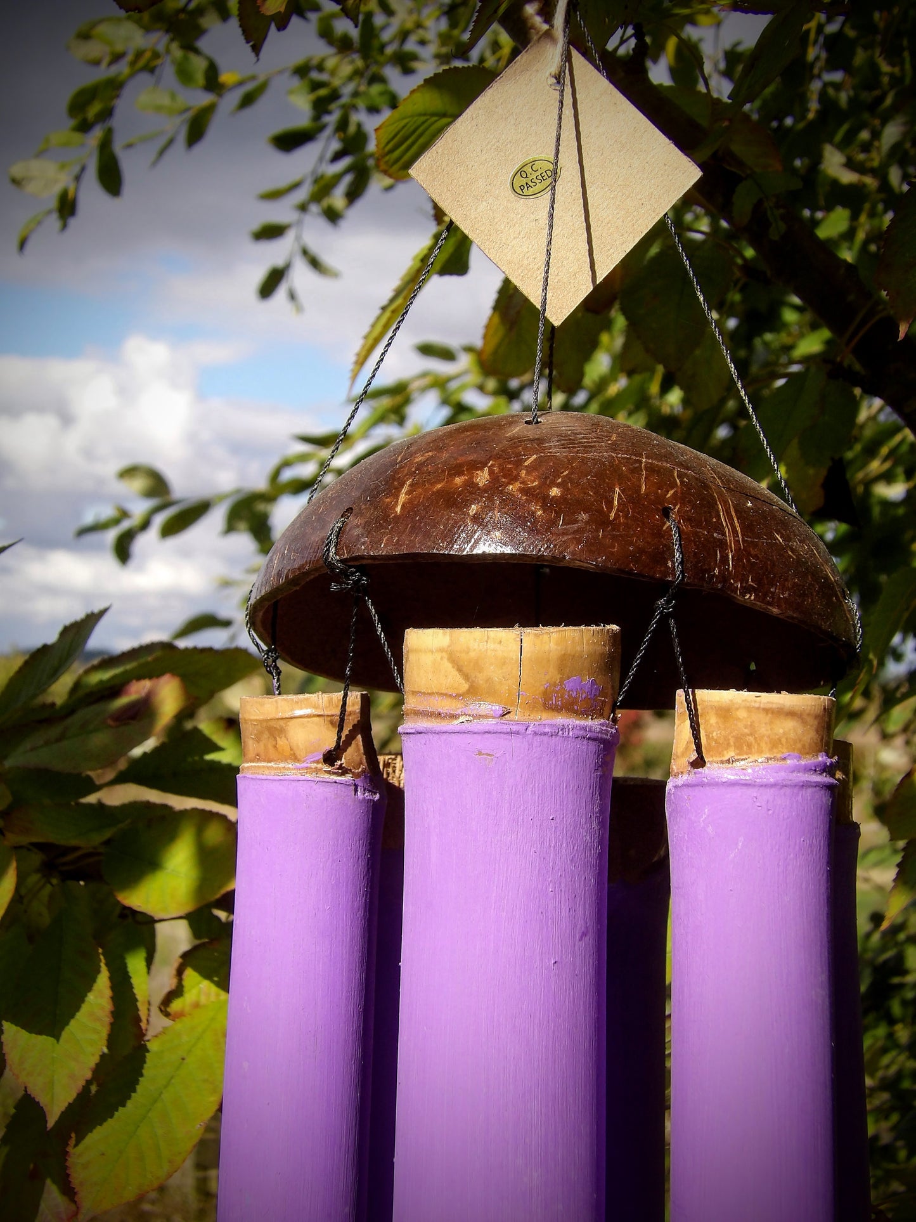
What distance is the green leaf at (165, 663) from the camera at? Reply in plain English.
Measured from the camera, the green leaf at (165, 663) is 45.5cm away.

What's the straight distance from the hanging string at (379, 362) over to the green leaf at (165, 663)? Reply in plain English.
The hanging string at (379, 362) and the green leaf at (165, 663) sit about 12.0cm from each other.

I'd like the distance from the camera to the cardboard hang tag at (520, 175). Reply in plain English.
From where the picture was taken, the cardboard hang tag at (520, 175) is about 37.4cm away.

